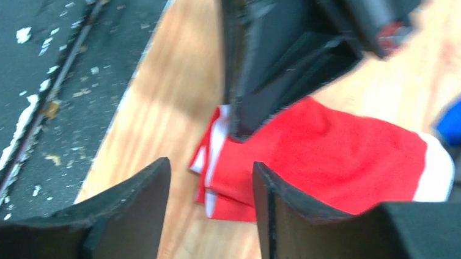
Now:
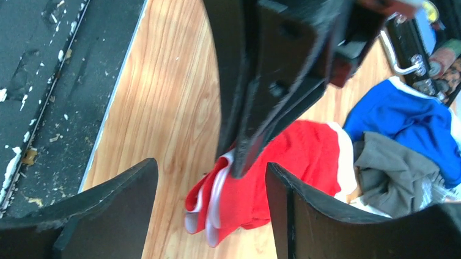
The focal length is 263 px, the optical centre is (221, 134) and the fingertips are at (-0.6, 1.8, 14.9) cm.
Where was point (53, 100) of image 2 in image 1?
[83, 51]
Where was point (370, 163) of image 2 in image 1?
out of view
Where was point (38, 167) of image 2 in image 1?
[59, 122]
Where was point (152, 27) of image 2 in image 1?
out of view
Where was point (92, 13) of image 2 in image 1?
out of view
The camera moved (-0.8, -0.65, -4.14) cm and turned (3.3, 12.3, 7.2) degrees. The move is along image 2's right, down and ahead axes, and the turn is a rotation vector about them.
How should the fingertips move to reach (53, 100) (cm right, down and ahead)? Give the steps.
Same point in image 1: (83, 51)
Lens distortion: small
Without the rotation = (83, 51) rotated by (-3.3, -12.3, -7.2) degrees = (-7, 80)
Parallax in x = -7 - 53 = -60 px
Pixels from centre = -7 - 221 = -228 px
Depth = (focal length * move right - pixels from centre * move ahead) / parallax = (263 * (-0.8) - (-228) * (-4.14)) / (-60) = (-210.4 - 943.92) / (-60) = -1154.32 / (-60) = 19.2 cm
Right of the camera = (x - centre x) * depth / focal length = (53 - 221) * 19.2 / 263 = -12.3 cm
Down from the camera = (y - centre y) * depth / focal length = (100 - 134) * 19.2 / 263 = -2.5 cm
Offset = (right, down, depth) - fingertips = (-12.3, -2.5, 19.2) - (-0.6, 1.8, 14.9) = (-11.7, -4.3, 4.3) cm
Between the fingers? no
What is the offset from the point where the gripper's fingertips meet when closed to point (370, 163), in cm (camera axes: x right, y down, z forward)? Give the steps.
Same point in image 1: out of view, so can't triangulate
Estimated depth: about 31.8 cm
Right of the camera: about 18.2 cm
Down from the camera: about 3.5 cm
Offset = (right, down, depth) - fingertips = (18.2, 3.5, 31.8) - (-0.6, 1.8, 14.9) = (18.8, 1.7, 16.9) cm
Between the fingers? no
